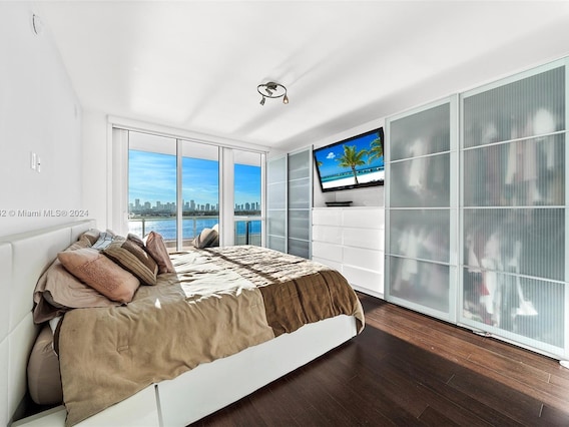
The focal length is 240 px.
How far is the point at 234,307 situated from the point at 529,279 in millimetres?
2550

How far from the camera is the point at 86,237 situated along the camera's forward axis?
2.02 m

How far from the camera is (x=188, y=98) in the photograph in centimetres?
287

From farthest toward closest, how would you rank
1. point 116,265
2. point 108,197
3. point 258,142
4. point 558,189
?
1. point 258,142
2. point 108,197
3. point 558,189
4. point 116,265

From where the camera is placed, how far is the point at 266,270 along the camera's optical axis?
7.40ft

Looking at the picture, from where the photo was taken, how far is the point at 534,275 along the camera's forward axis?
6.98ft

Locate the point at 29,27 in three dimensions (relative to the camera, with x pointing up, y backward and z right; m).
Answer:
(1.16, -1.47, -1.59)

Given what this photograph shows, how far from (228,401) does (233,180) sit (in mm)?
3874

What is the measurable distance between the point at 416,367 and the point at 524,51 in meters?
2.71

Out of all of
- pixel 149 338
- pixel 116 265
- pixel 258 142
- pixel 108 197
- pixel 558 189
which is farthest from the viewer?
pixel 258 142

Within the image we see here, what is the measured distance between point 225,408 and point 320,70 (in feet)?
9.22

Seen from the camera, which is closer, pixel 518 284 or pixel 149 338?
pixel 149 338

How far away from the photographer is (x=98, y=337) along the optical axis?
3.78ft

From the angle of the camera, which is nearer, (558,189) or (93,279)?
(93,279)

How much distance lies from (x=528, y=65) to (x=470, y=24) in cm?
92

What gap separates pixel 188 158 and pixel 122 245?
2.85 m

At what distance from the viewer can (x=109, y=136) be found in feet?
11.3

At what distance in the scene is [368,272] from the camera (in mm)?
3462

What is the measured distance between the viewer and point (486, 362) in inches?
77.5

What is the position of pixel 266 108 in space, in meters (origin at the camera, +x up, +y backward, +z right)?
(1.40, -3.20, -0.24)

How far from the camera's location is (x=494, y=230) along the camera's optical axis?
7.74 feet

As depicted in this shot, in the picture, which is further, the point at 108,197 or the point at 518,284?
the point at 108,197

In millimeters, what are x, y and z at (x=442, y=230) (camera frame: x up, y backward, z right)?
(-185, -2719, 1761)
